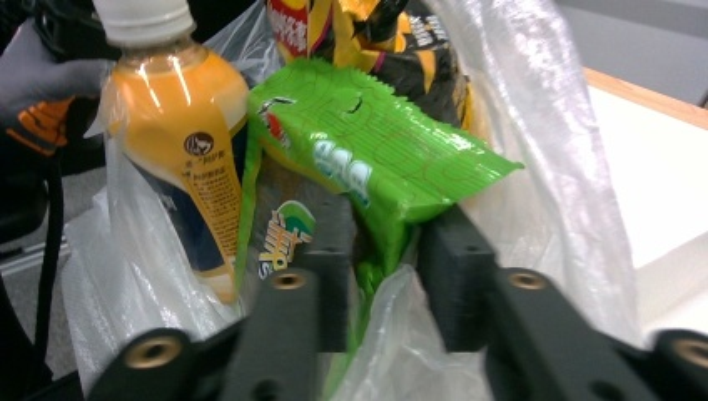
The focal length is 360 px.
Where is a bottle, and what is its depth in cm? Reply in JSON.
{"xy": [177, 87], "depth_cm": 13.5}
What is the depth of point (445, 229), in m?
0.082
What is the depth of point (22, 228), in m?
0.284
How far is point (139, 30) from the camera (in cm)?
12.5
